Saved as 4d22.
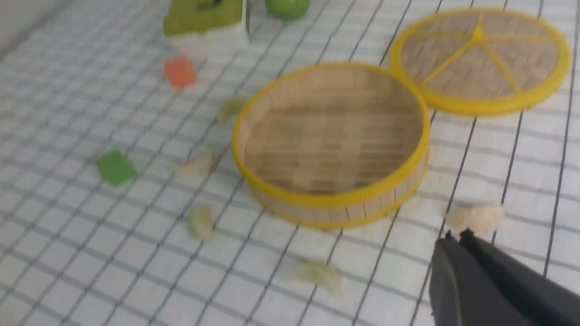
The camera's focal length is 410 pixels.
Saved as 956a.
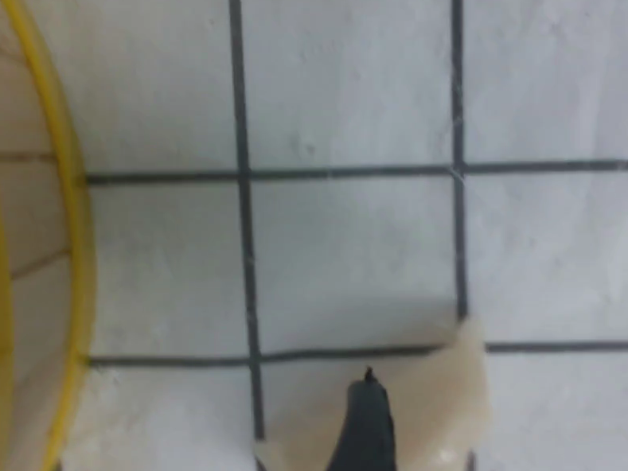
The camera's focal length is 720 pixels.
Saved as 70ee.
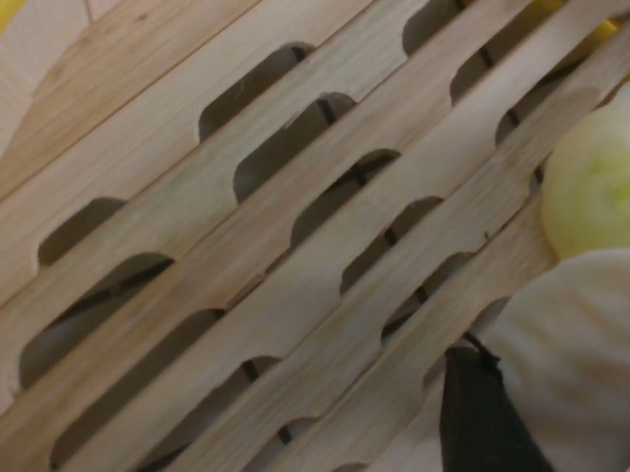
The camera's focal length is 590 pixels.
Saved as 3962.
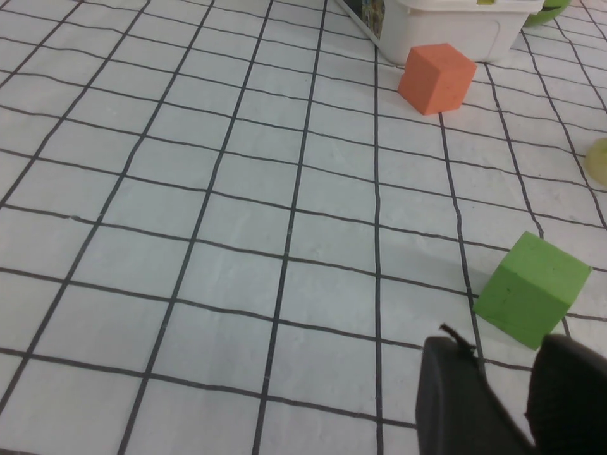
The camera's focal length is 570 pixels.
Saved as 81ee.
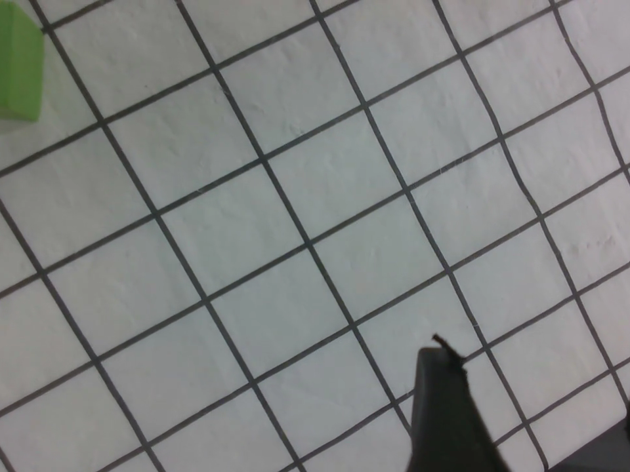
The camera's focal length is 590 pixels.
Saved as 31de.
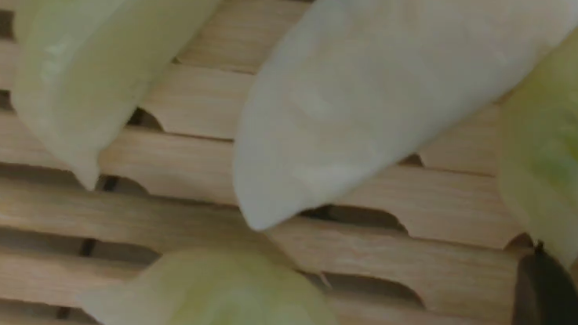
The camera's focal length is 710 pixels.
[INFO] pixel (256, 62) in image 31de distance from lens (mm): 137
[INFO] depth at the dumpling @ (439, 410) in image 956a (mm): 172
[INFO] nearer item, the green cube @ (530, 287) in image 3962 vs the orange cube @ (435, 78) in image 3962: green cube
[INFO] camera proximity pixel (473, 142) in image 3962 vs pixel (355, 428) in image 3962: pixel (355, 428) in image 3962
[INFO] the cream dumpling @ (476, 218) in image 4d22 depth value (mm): 418
